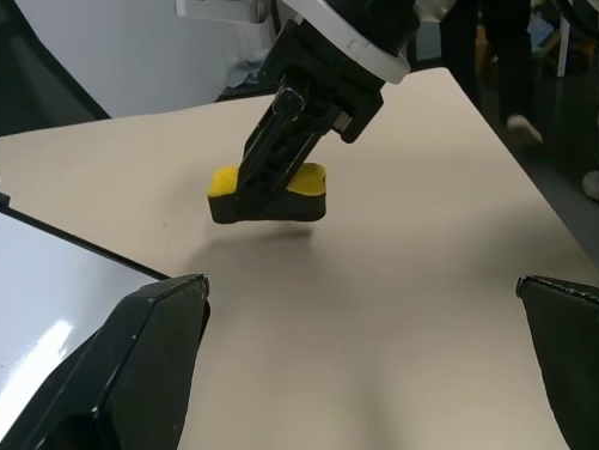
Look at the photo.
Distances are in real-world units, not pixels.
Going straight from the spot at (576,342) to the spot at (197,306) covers 0.07 m.
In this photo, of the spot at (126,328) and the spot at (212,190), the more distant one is the spot at (212,190).
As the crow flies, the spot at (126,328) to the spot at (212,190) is 0.23 m.
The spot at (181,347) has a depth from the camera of 0.08 m.
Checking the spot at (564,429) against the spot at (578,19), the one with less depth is the spot at (564,429).
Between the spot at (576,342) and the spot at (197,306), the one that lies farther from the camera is the spot at (197,306).
